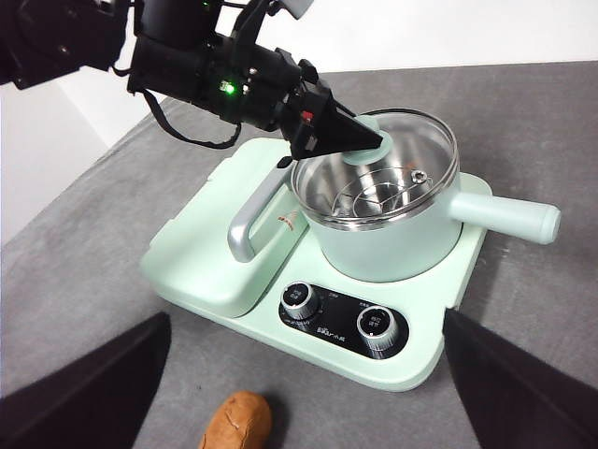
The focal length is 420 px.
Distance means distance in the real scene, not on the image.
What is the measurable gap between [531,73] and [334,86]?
1.110ft

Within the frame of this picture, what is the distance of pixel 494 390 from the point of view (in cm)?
9.4

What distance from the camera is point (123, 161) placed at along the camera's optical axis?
881 mm

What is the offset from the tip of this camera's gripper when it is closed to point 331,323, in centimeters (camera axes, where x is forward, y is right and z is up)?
(27.7, 2.3, -6.6)

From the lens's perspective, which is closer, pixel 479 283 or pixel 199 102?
pixel 199 102

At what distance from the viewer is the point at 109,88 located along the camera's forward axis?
1.296 meters

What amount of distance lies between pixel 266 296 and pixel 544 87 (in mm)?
509

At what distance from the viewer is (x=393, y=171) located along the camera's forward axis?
386mm

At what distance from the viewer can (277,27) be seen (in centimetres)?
85.7

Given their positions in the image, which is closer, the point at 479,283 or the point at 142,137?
the point at 479,283

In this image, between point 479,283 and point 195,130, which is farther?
point 195,130

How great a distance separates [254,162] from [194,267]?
0.568ft

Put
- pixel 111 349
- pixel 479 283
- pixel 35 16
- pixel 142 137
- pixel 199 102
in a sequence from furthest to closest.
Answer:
1. pixel 142 137
2. pixel 479 283
3. pixel 199 102
4. pixel 35 16
5. pixel 111 349

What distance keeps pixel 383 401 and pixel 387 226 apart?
16.5cm

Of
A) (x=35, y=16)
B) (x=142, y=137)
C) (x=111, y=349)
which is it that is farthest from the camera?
(x=142, y=137)

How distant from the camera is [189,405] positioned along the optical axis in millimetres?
449

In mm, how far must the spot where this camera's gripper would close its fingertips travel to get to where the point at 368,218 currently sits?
238

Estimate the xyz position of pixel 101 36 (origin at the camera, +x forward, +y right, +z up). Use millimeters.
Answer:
(285, -138, 126)

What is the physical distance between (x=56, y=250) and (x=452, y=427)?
679 mm

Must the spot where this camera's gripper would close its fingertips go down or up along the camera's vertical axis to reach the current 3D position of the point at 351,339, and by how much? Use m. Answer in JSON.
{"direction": "down", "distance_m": 0.075}

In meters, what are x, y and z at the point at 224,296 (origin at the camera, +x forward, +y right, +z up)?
(0.428, -0.083, -0.075)

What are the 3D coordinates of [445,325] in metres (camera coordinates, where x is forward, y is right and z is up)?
(0.125, 0.041, -0.030)

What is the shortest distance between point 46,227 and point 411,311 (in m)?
0.715

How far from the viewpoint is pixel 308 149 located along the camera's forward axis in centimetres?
36.1

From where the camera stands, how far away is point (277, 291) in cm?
44.6

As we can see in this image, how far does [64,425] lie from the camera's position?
0.253ft

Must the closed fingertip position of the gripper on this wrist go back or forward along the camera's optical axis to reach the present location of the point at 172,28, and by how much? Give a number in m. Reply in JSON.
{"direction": "forward", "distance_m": 0.168}
